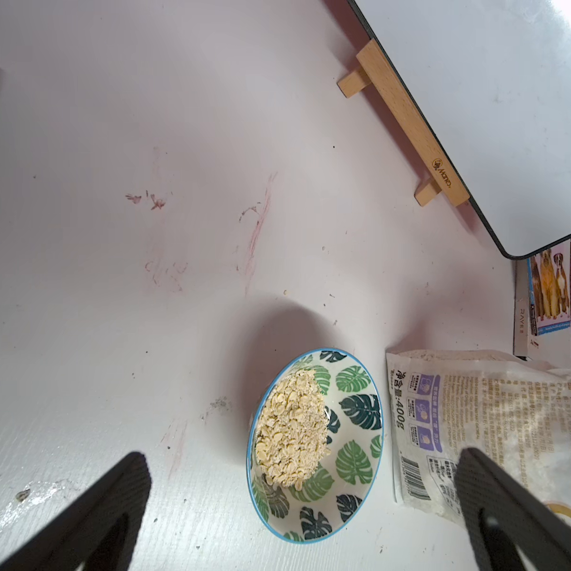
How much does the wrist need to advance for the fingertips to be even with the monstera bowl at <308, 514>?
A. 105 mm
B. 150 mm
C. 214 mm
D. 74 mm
D. 74 mm
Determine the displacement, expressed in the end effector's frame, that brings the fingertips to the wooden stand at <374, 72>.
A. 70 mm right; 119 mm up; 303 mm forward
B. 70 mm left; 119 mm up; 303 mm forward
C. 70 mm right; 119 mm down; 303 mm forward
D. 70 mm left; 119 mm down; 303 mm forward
A. 70 mm right; 119 mm up; 303 mm forward
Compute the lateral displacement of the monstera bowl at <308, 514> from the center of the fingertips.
4 mm right
